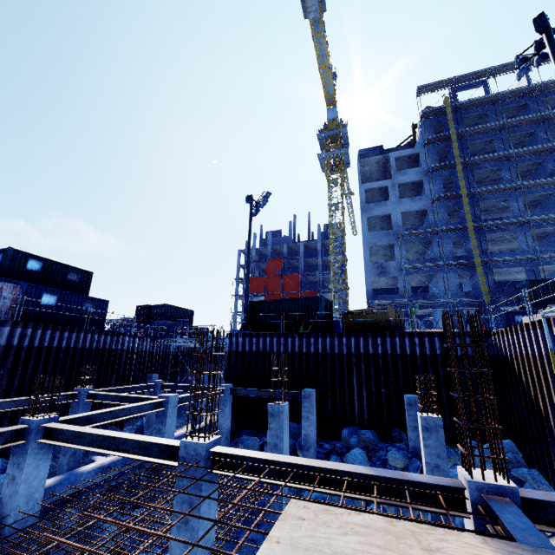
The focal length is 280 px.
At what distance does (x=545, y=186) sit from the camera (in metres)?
29.4

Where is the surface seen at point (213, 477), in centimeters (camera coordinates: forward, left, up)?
(560, 129, -403)

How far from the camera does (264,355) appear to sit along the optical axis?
1853 centimetres

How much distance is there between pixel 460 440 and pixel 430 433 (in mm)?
4579

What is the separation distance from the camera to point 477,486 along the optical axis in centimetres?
398

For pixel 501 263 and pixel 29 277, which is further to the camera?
pixel 501 263

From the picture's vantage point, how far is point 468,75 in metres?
34.3

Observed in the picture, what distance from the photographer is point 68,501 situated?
32.8 feet

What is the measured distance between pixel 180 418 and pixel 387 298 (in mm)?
25174

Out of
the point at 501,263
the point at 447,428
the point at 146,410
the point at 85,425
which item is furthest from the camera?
the point at 501,263

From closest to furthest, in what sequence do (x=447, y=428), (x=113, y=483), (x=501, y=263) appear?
(x=113, y=483)
(x=447, y=428)
(x=501, y=263)

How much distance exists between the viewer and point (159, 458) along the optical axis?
5.96 m

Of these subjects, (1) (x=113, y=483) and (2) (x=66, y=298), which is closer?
(1) (x=113, y=483)

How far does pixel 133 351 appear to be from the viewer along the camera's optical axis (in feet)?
71.2

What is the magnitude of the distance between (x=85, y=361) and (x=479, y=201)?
40.4m

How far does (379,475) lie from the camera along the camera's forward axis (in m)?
4.49

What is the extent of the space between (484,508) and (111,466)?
12.6m

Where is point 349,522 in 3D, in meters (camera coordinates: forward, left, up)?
(3.12, -0.81, -2.75)

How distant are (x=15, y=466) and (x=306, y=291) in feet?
174

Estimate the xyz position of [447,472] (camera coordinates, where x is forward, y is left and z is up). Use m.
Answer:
(7.99, -4.91, -5.61)

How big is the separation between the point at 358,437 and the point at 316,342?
5.56m

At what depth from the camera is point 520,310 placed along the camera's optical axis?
23.1 m

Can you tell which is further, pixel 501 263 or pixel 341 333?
pixel 501 263
